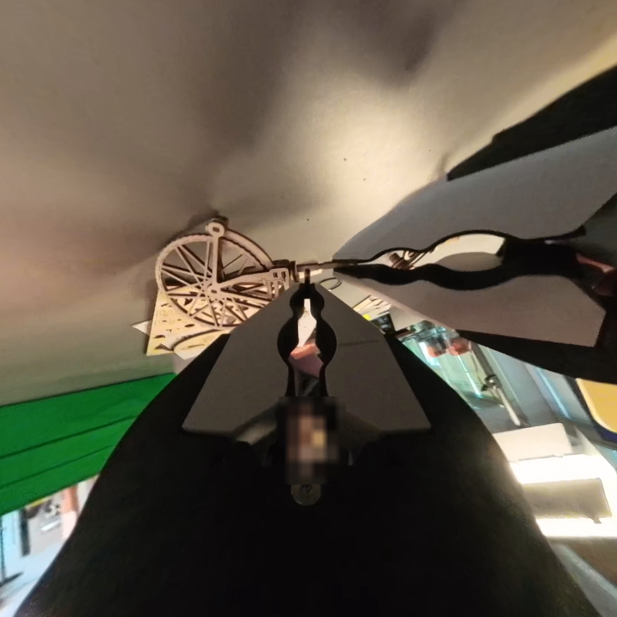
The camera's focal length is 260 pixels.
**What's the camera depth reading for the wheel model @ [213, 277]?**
13.6 cm

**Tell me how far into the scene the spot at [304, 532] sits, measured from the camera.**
4.4 cm

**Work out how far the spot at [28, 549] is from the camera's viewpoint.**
445.0 cm

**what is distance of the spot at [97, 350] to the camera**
23.0 cm

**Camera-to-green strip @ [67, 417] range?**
29.9 cm

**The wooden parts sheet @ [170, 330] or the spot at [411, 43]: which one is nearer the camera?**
the spot at [411, 43]

